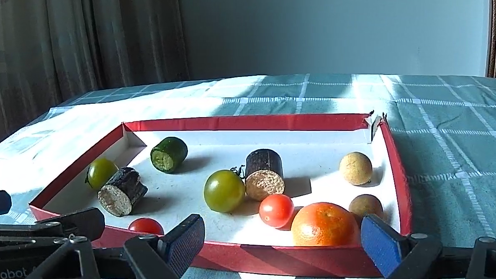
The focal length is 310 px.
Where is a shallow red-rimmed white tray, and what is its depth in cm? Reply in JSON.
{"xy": [311, 144], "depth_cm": 35.0}
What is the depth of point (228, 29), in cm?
122.2
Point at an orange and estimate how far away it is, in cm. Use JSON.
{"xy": [322, 223], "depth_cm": 19.4}
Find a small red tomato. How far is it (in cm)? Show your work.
Pixel: (276, 210)
Opposite edges: (269, 225), (283, 194)
Size in pixels = √((283 - 269)² + (225 - 194)²) = 34 px
Actual size ≈ 2.6 cm
Depth = focal length · actual size / size in pixels = 310 · 2.6 / 34 = 23.7 cm
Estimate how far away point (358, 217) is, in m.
0.217
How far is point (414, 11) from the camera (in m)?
0.923
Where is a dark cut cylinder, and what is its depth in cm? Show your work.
Pixel: (264, 178)
Opposite edges: (245, 176), (283, 172)
Size in pixels = √((283 - 245)² + (176 - 172)²) = 38 px
Actual size ≈ 3.2 cm
Depth = focal length · actual size / size in pixels = 310 · 3.2 / 38 = 26.1 cm
